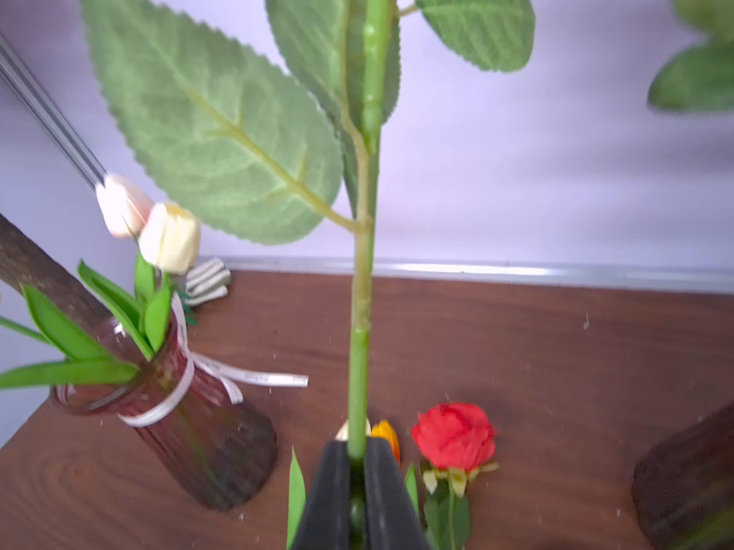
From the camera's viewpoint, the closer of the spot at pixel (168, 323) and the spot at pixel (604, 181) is the spot at pixel (168, 323).
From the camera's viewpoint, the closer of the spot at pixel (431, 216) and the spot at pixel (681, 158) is the spot at pixel (681, 158).
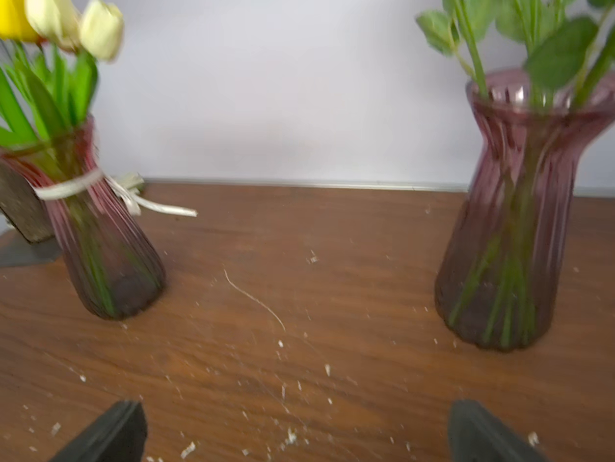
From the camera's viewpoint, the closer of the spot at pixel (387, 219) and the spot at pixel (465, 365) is the spot at pixel (465, 365).
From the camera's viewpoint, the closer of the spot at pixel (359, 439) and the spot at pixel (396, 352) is the spot at pixel (359, 439).
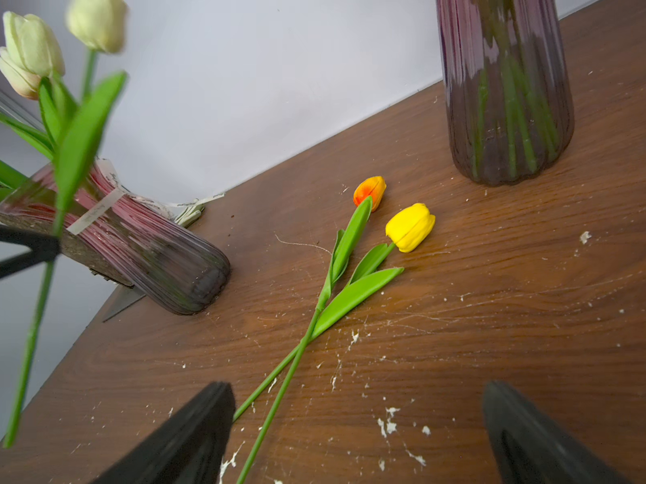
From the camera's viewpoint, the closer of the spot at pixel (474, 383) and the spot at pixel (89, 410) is the spot at pixel (474, 383).
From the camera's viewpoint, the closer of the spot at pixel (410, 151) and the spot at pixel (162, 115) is the spot at pixel (410, 151).
